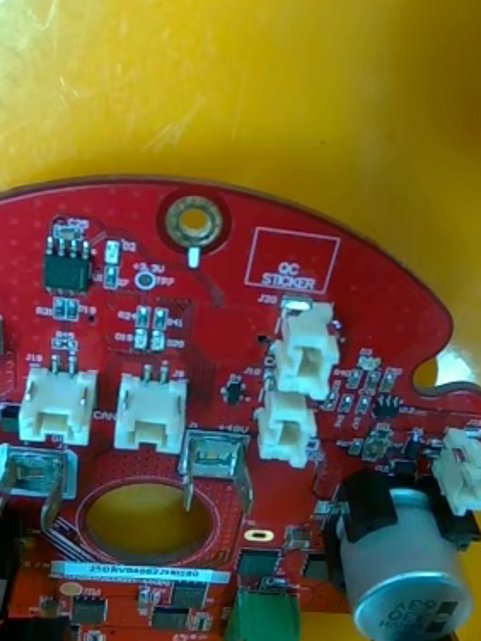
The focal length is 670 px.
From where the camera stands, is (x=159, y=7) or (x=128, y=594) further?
(x=128, y=594)

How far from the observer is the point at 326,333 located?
76mm

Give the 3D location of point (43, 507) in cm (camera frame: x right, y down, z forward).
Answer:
(-2.6, 2.5, 8.9)

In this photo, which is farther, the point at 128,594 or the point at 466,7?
the point at 128,594

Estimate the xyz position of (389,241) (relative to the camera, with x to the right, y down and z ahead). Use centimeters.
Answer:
(2.0, -1.1, 9.1)

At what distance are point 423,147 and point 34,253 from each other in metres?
0.05

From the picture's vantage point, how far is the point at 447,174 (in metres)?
0.09

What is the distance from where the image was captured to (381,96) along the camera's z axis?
82 mm

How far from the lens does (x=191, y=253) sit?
7.3 centimetres

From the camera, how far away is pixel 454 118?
0.276 ft

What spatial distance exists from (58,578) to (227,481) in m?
0.03

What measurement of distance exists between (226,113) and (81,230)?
2.4 cm

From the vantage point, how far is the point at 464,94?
0.08 m

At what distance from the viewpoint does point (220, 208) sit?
7.1cm

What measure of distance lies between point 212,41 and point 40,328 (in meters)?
0.04

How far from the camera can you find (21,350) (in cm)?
7.8

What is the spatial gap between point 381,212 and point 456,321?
21 millimetres

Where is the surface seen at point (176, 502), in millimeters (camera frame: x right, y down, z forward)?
(-9, 26, 95)

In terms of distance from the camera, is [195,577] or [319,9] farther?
[195,577]

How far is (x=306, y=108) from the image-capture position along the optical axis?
8.2 centimetres
